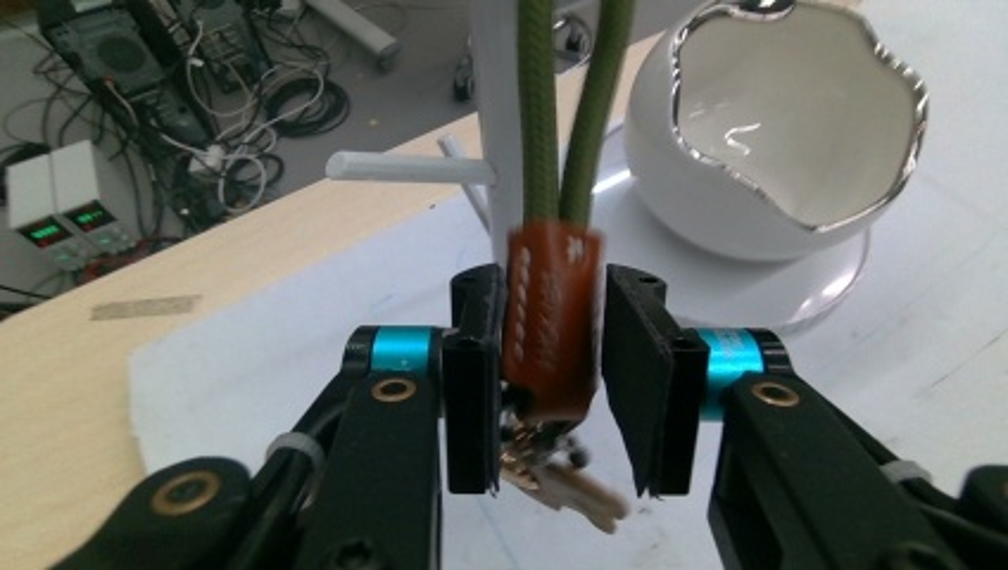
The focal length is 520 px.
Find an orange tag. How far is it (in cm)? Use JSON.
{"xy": [555, 250], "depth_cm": 9.3}
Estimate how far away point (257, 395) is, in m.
0.271
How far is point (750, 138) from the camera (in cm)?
29.3
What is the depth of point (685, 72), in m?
0.258
